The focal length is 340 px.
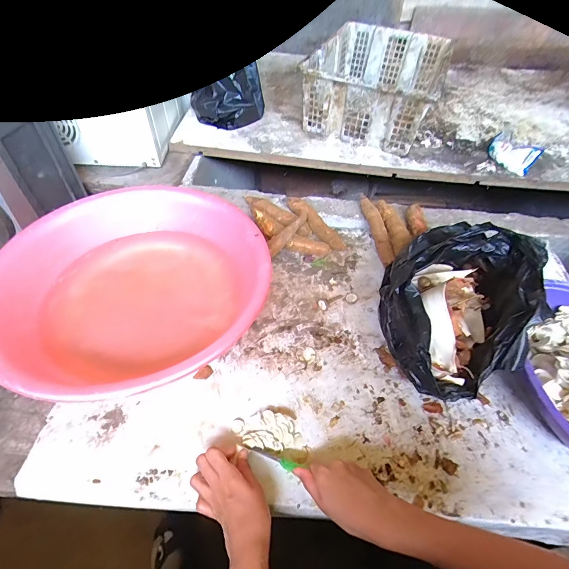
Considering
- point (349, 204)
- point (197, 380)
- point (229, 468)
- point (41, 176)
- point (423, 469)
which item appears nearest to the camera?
point (229, 468)

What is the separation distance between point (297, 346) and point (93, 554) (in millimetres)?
794

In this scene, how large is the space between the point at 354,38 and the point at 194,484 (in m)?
1.309

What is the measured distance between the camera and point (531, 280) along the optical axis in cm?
52.5

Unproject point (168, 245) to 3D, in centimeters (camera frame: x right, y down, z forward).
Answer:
(-22.9, -7.6, 68.0)

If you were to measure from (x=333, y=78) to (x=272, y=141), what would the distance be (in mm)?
210

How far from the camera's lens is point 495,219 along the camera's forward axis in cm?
82.3

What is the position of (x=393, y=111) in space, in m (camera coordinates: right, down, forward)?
(0.262, -0.415, 0.827)

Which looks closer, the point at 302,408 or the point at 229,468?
the point at 229,468

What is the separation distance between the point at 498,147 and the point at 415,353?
718mm

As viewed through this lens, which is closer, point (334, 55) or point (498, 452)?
point (498, 452)

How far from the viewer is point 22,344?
494mm

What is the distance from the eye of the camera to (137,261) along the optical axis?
2.163 feet

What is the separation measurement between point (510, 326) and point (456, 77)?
1.170 m

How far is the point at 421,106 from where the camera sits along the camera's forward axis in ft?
2.630

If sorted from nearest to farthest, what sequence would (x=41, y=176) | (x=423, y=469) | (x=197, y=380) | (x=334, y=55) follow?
(x=423, y=469) < (x=197, y=380) < (x=41, y=176) < (x=334, y=55)

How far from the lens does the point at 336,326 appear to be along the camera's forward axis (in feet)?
1.989

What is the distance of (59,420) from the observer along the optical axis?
1.597 ft

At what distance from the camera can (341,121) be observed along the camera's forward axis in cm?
90.7

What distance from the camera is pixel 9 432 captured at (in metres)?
0.473

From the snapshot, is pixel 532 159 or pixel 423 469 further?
pixel 532 159

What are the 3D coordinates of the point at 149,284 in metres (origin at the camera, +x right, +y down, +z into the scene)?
(-0.254, 0.000, 0.646)

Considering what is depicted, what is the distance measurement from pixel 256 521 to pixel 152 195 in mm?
562
